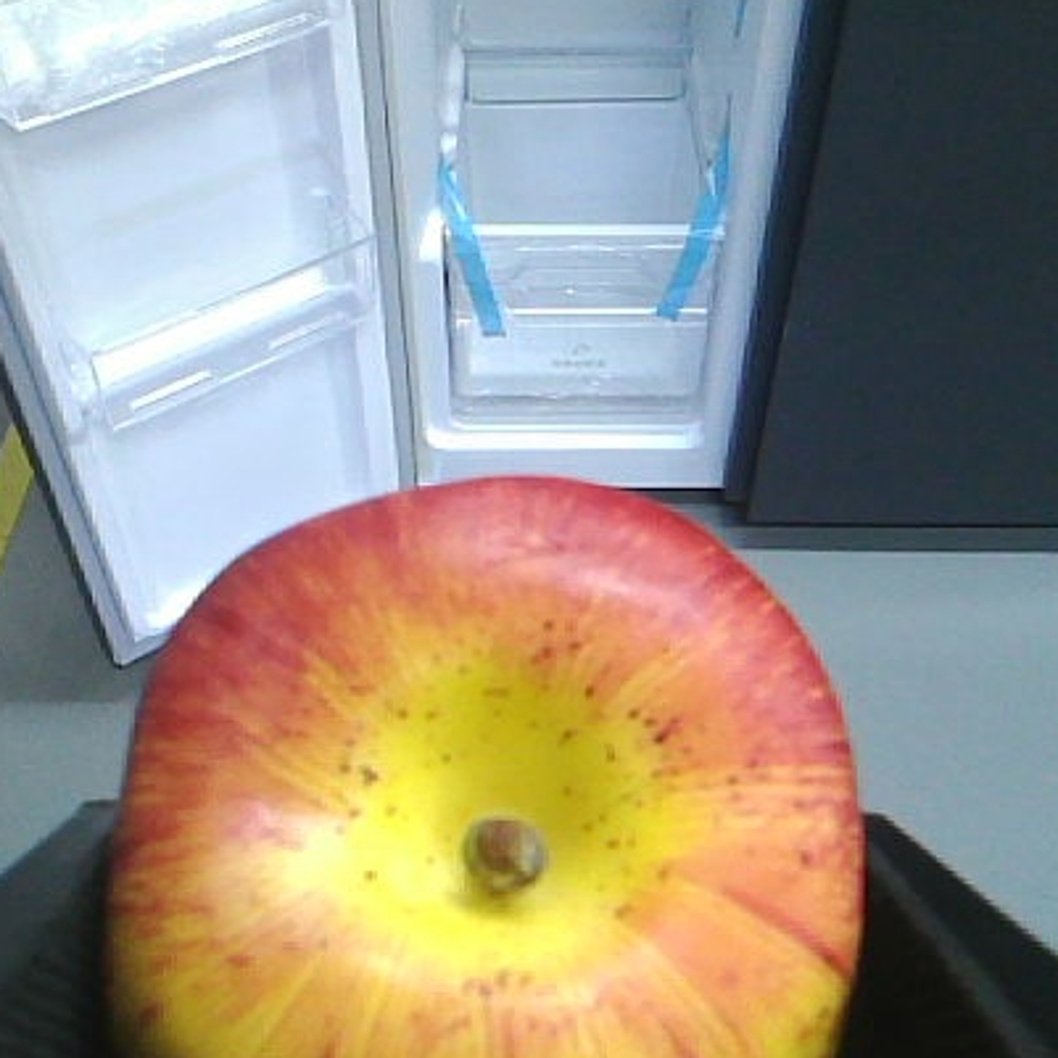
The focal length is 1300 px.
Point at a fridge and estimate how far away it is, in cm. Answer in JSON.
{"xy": [296, 249], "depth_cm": 115.7}
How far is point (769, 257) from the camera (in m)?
1.297
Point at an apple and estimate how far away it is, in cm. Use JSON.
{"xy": [484, 919], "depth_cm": 9.9}
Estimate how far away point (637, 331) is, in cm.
144.8
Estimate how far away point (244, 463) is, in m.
1.290
